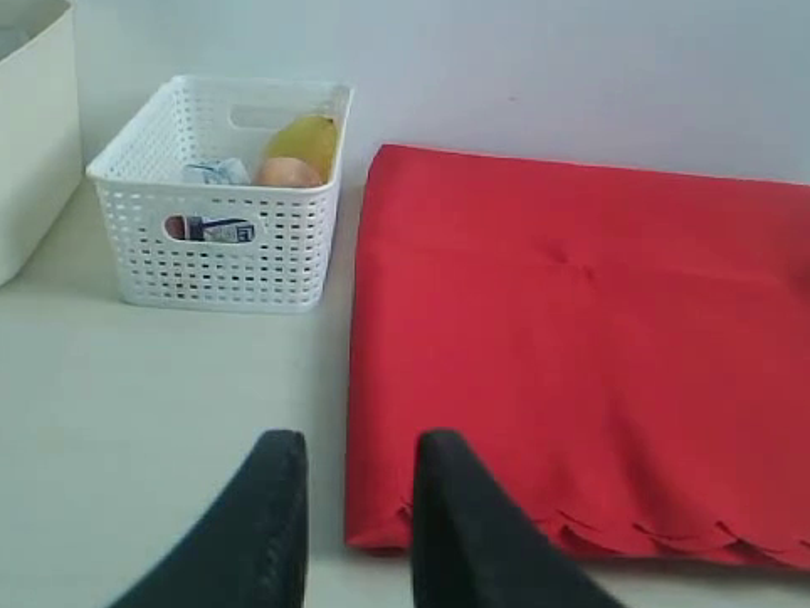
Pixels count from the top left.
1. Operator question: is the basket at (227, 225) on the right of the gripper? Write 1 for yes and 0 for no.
0
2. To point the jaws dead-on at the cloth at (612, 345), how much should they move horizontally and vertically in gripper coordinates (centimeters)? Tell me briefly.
Shift 15.1 centimeters right and 14.0 centimeters down.
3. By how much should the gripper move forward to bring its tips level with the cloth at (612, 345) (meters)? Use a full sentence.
The gripper's remaining advance to be level with the cloth at (612, 345) is 0.330 meters.
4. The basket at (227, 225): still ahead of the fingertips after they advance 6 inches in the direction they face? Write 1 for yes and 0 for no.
1
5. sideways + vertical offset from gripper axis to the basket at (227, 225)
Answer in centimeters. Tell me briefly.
Move 7.3 centimeters left and 7.8 centimeters down.
